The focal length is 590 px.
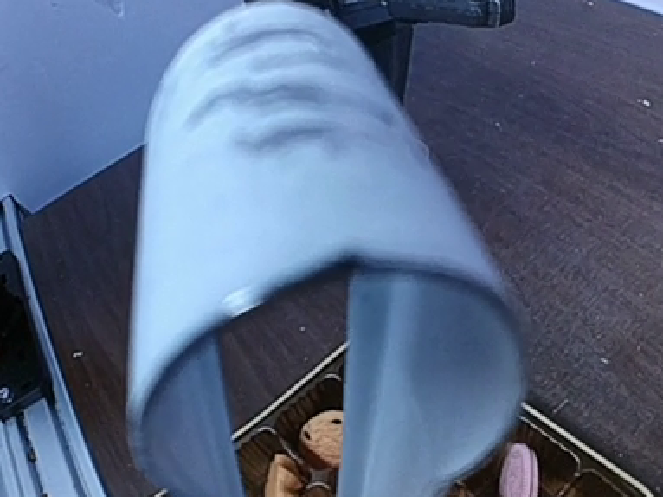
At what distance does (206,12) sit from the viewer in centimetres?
63.0

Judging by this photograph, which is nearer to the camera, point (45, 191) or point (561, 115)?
point (561, 115)

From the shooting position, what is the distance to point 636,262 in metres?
0.36

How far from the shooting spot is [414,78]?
0.57m

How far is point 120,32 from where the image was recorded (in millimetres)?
588

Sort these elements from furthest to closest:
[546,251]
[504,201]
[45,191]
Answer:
[45,191], [504,201], [546,251]

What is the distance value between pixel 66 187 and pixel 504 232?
19.60 inches

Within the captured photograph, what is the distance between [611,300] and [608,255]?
38mm

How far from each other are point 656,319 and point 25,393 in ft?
1.44

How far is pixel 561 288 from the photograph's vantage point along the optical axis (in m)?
0.36

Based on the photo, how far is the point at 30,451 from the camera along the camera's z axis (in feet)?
1.20

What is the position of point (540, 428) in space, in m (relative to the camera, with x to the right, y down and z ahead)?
(0.096, 0.083, 0.250)

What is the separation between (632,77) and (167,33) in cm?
49.8

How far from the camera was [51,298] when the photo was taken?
471 mm

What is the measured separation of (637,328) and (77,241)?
473 mm

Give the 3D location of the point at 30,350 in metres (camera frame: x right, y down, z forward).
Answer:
(-0.237, 0.083, 0.418)

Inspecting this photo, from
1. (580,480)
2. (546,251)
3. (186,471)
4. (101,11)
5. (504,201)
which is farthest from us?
(101,11)

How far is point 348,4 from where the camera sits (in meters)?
0.27

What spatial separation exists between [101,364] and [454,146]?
33.3 cm

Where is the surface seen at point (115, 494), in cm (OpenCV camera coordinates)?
(-13.3, 15.6, 33.0)

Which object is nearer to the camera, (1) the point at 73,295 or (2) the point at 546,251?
(2) the point at 546,251

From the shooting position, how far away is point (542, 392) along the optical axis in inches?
12.50

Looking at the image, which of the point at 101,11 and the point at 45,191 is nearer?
the point at 101,11
